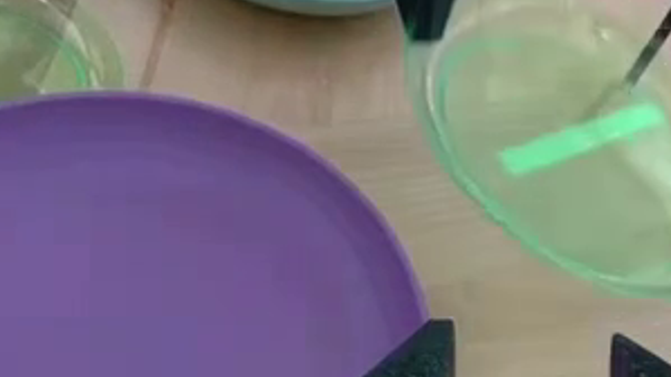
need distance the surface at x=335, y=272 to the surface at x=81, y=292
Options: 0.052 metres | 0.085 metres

0.085 metres

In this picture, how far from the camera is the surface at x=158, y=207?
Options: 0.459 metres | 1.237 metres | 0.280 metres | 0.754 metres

0.280 metres

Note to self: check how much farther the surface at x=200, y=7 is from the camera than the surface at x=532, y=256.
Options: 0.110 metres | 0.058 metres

0.110 metres

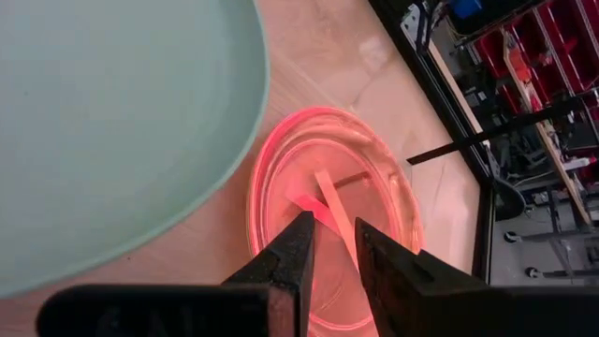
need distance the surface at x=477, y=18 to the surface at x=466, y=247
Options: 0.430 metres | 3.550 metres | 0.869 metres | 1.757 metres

3.550 metres

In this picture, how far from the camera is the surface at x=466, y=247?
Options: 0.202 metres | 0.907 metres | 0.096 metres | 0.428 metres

0.428 metres

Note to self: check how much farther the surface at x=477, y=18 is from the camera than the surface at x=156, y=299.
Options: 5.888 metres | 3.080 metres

3.080 metres

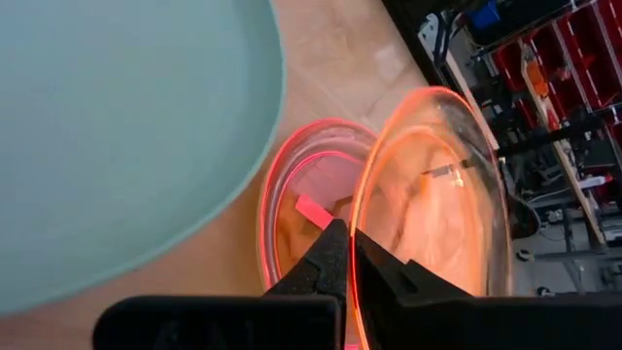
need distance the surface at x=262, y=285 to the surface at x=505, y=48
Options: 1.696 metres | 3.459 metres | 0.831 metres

3.459 metres

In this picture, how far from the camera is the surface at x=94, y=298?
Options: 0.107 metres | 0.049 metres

0.107 metres

